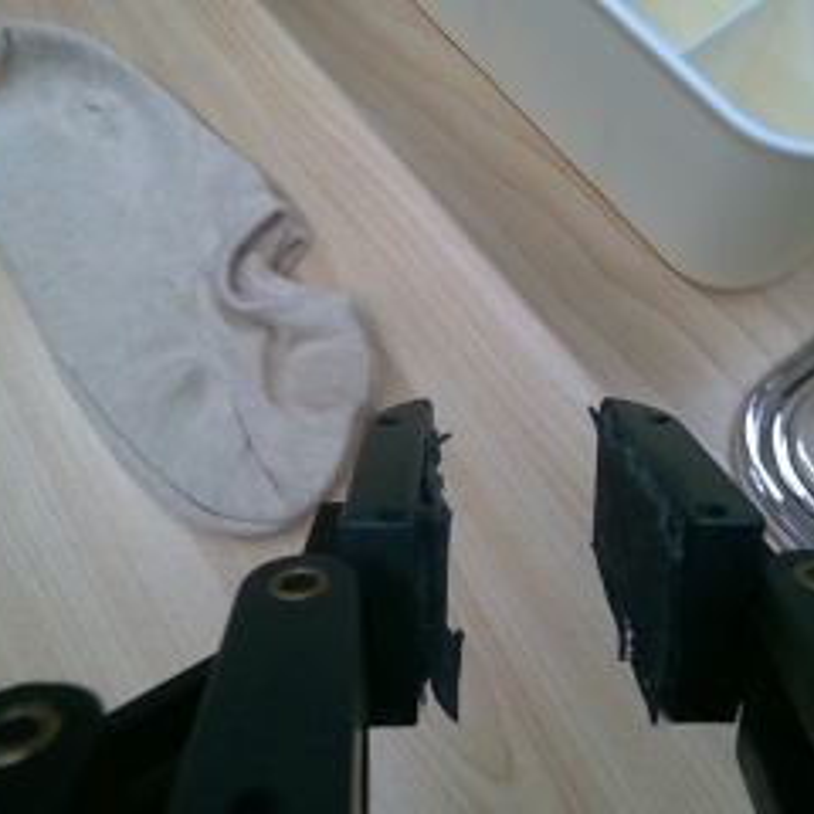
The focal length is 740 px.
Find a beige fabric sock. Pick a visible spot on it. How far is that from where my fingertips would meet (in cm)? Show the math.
Where the fingertips would meet: pixel (511, 449), depth ≈ 11.2 cm
Beige fabric sock: pixel (211, 354), depth ≈ 22.8 cm
Ahead = object depth − fingertip depth = 22.8 − 11.2 = 11.6 cm
Right of the fingertips ≈ -8.4 cm
Down from the fingertips ≈ -2.3 cm
Distance = √(ahead² + right² + down²) = √(11.6² + (-8.4)² + (-2.3)²) = 14.5 cm
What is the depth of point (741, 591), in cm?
7.2
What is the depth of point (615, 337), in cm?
22.1
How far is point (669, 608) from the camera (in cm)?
7.3
